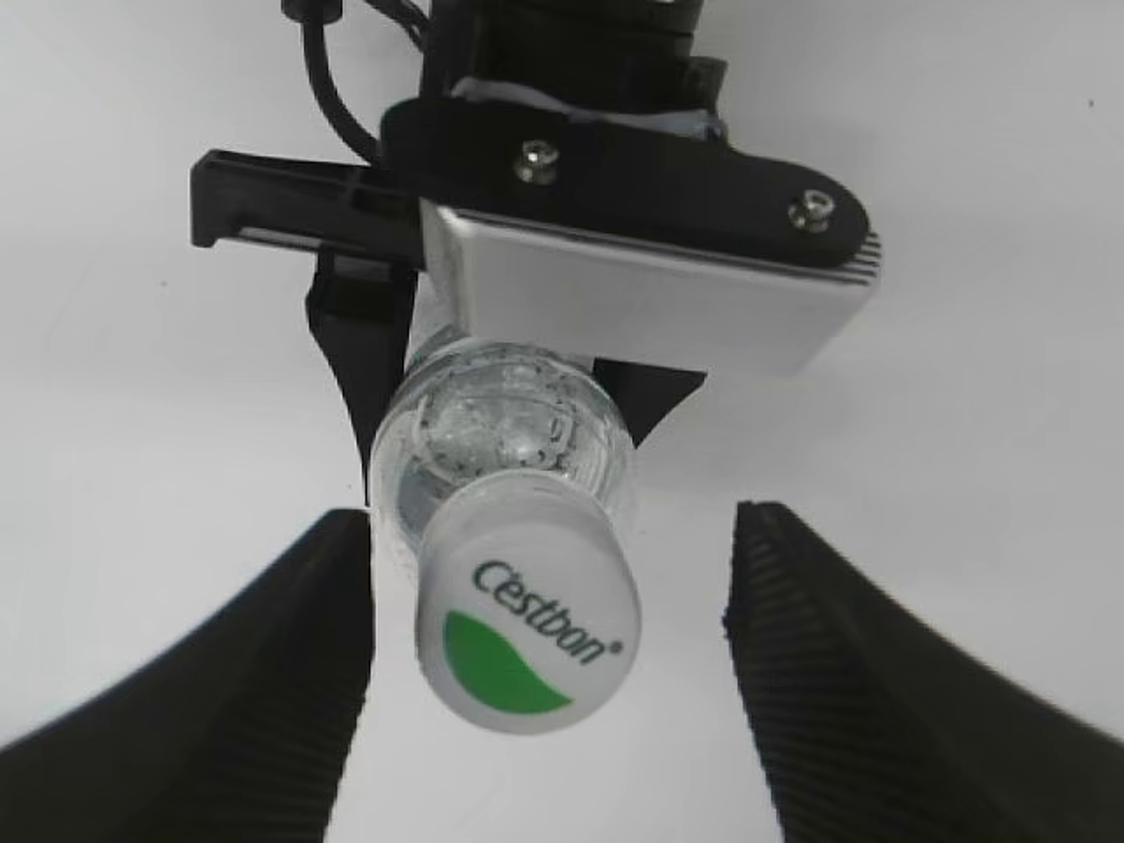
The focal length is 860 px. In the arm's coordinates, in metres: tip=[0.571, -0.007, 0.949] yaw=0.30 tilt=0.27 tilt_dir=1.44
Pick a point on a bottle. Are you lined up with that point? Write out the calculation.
Bottle: pixel (499, 432)
Spot straight below the gripper: (558, 569)
Offset right in the image ≈ -0.004 m
Offset up in the image ≈ 0.007 m
Image right, in the arm's axes = (cos(yaw), sin(yaw)) = (cos(0.30), sin(0.30)) = (0.955, 0.296)
Image up, in the arm's axes = (-sin(yaw), cos(yaw)) = (-0.296, 0.955)
Move = offset right × image right + offset up × image up = -0.004 × (0.955, 0.296) + 0.007 × (-0.296, 0.955) = (-0.006, 0.006) m
Goal = tip + move = (0.571, -0.007) + (-0.006, 0.006) = (0.565, -0.001) m
Distance to move = √((-0.006)² + 0.006²) = 0.008 m
Lined up (within 0.02 m)? 0.008 < 0.02, so yes
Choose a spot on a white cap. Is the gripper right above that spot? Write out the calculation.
White cap: pixel (525, 624)
Spot straight below the gripper: (558, 569)
Offset right in the image ≈ -0.006 m
Offset up in the image ≈ -0.005 m
Image right, in the arm's axes = (cos(yaw), sin(yaw)) = (cos(0.30), sin(0.30)) = (0.955, 0.296)
Image up, in the arm's axes = (-sin(yaw), cos(yaw)) = (-0.296, 0.955)
Move = offset right × image right + offset up × image up = -0.006 × (0.955, 0.296) + (-0.005) × (-0.296, 0.955) = (-0.004, -0.007) m
Goal = tip + move = (0.571, -0.007) + (-0.004, -0.007) = (0.567, -0.014) m
Distance to move = √((-0.004)² + (-0.007)²) = 0.008 m
Lined up (within 0.02 m)? 0.008 < 0.02, so yes
